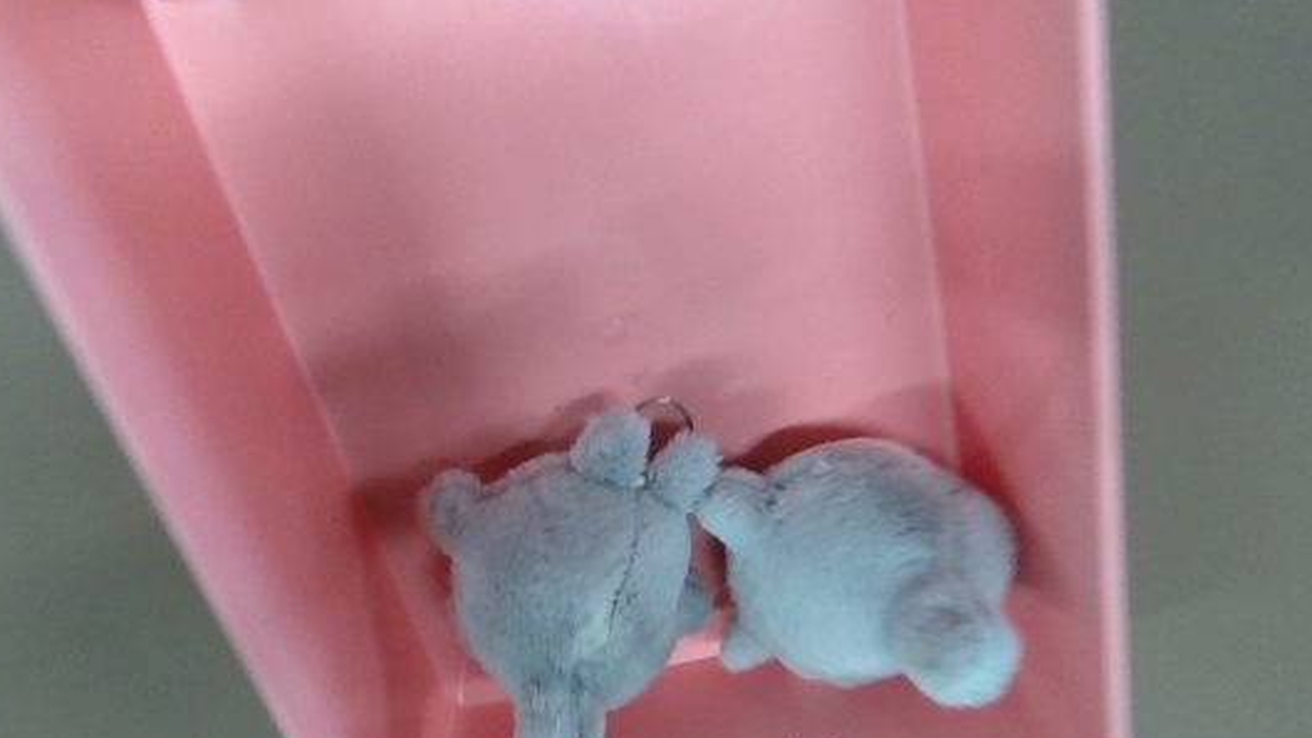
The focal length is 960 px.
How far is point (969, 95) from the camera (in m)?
0.258
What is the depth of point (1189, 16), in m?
0.284
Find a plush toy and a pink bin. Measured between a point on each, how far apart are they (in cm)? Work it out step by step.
Plush toy: at (870, 563), depth ≈ 29.1 cm
Pink bin: at (397, 144), depth ≈ 30.2 cm
Offset across the image ≈ 19.6 cm
Depth offset = 30.2 - 29.1 = 1.1 cm
Distance = √(offset across the image² + depth offset²) = √(19.6² + 1.1²) = 19.6 cm
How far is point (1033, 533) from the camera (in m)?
0.300
